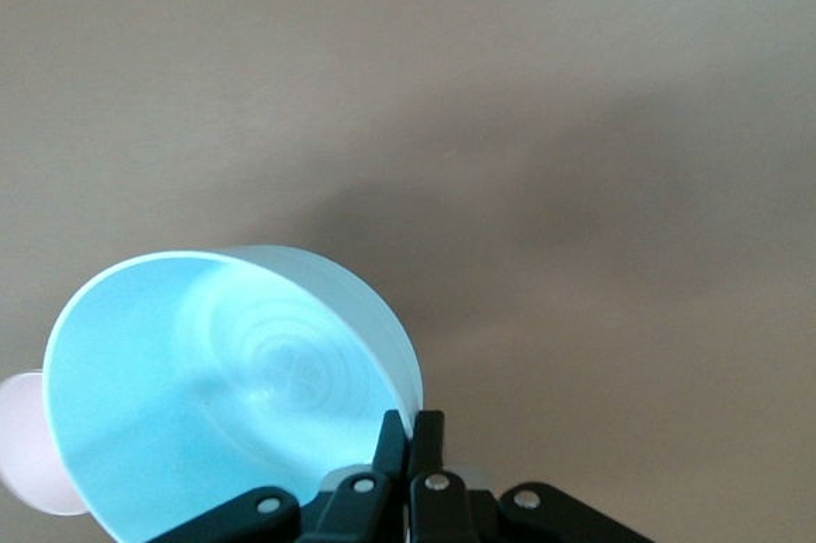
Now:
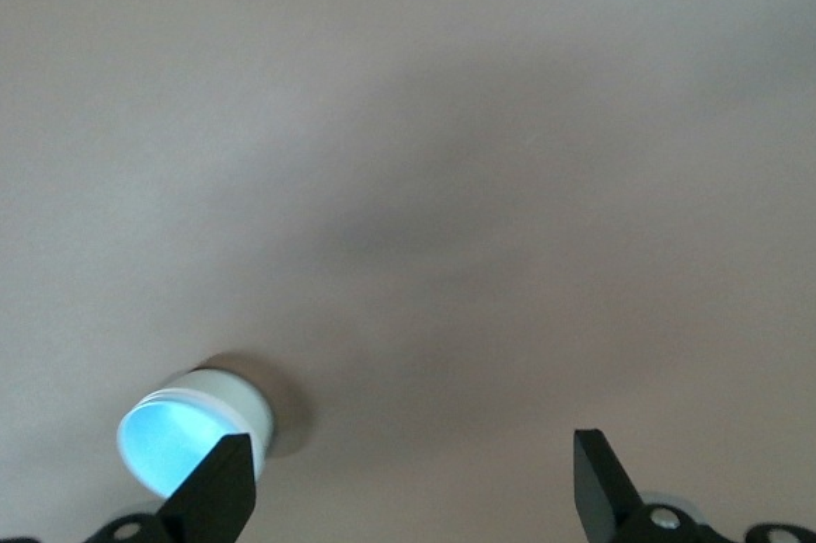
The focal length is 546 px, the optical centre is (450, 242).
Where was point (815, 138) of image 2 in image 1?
[747, 195]
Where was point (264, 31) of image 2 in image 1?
out of view
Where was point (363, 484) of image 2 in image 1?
hidden
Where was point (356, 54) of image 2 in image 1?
[274, 33]
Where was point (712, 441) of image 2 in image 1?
[612, 507]
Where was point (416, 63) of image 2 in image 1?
[336, 53]
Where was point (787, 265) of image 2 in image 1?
[706, 329]
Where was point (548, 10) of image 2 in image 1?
[477, 15]
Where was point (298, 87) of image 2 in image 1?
[213, 61]
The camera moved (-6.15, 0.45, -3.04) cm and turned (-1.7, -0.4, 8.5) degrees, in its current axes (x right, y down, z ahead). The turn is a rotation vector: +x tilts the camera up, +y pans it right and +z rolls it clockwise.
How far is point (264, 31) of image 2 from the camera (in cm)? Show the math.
Match in image 1: out of view, so can't triangulate
Depth by eye ≈ 36.5 cm
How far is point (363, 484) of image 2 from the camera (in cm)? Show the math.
Match in image 1: hidden, so can't triangulate
Depth by eye ≈ 52.9 cm
